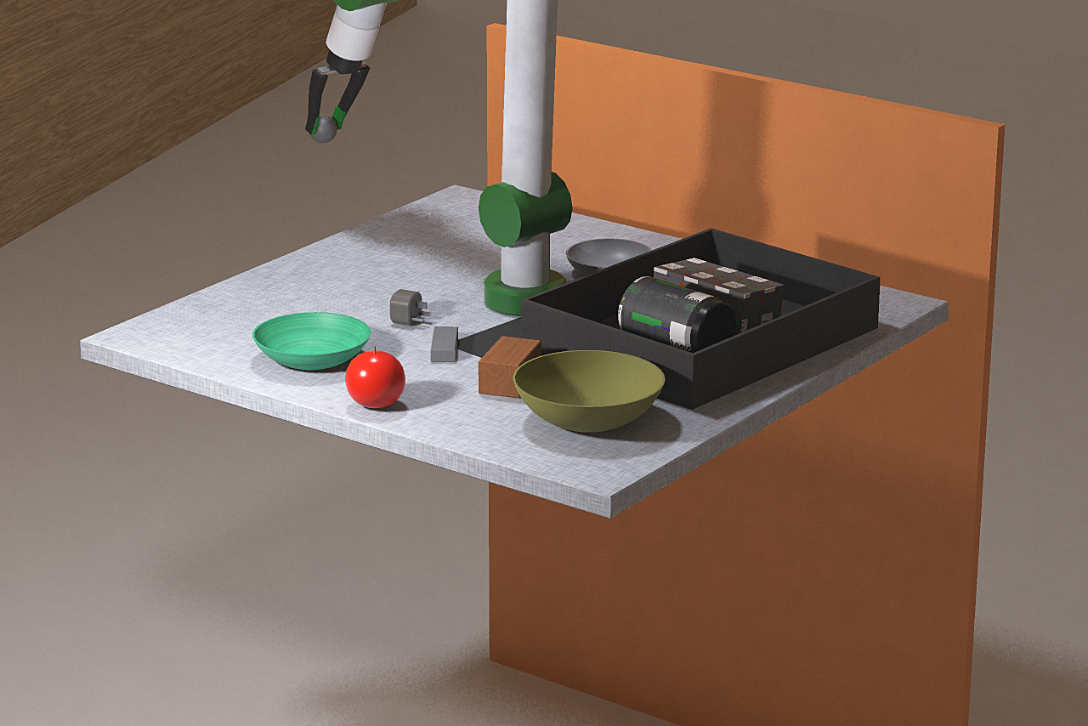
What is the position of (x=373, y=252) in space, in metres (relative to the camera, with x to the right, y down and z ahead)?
(-0.251, -0.162, 4.462)

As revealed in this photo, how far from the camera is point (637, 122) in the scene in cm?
463.7

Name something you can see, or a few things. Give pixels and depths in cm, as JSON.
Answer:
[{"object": "block", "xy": [444, 344], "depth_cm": 406.8}]

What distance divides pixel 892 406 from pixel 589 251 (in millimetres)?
516

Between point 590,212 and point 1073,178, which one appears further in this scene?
point 1073,178

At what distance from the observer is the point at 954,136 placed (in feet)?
14.142

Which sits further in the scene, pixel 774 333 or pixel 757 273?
pixel 757 273

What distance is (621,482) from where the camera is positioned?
3692 mm

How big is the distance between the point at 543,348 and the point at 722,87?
26.02 inches

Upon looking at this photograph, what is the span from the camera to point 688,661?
192.98 inches

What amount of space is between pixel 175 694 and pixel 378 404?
1331 millimetres

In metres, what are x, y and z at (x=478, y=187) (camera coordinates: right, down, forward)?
(-0.162, -0.436, 7.534)

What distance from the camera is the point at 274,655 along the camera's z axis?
518.0cm

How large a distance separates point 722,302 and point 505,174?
375mm

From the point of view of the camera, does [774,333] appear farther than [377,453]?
No

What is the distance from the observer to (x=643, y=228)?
15.389 ft

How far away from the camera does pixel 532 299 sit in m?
4.074

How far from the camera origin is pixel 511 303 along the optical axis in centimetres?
421.1
